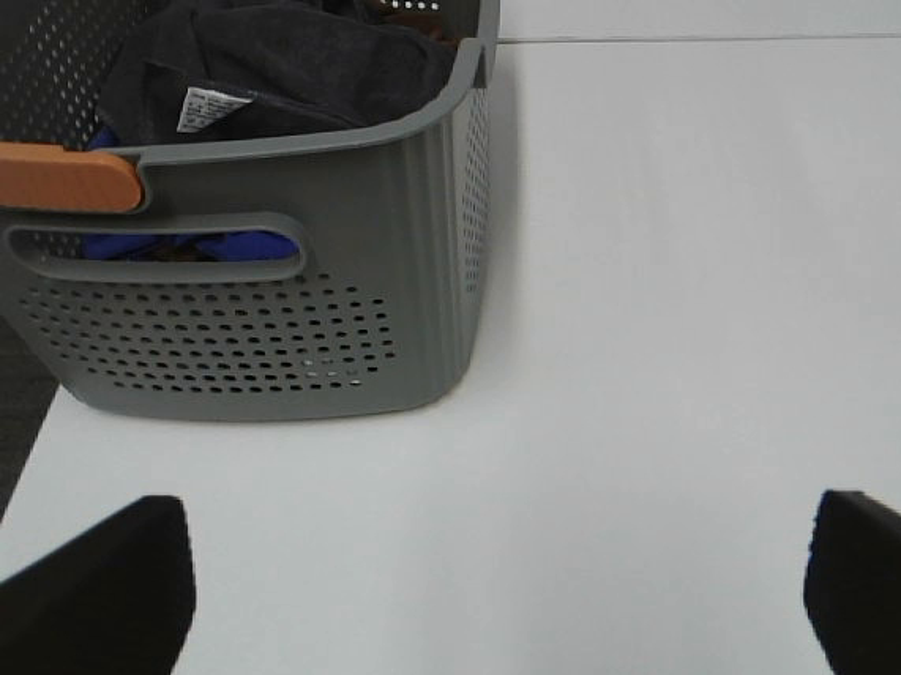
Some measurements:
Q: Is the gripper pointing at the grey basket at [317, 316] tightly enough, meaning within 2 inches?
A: nope
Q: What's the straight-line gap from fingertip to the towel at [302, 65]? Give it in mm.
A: about 434 millimetres
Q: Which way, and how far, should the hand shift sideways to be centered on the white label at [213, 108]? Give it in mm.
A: left: 152 millimetres
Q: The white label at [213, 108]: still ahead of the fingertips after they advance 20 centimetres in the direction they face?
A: yep
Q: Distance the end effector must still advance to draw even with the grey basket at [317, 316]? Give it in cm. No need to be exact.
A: about 25 centimetres
